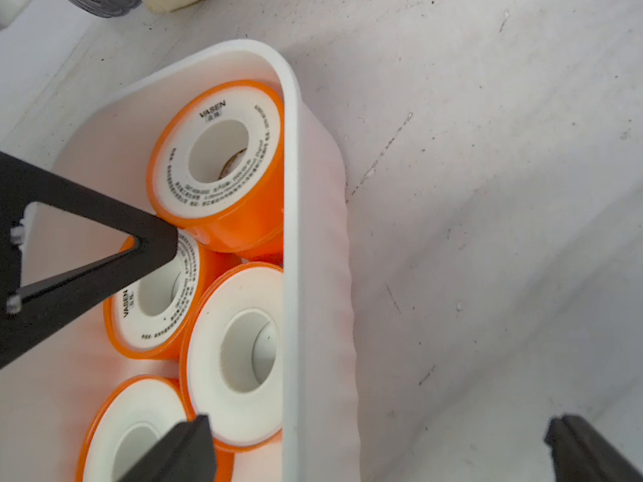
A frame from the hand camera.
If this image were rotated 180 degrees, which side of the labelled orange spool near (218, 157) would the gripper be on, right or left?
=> Left
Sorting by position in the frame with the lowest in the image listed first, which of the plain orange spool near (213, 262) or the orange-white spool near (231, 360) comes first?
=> The orange-white spool
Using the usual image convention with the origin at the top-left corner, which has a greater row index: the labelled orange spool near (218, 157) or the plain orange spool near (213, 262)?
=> The plain orange spool
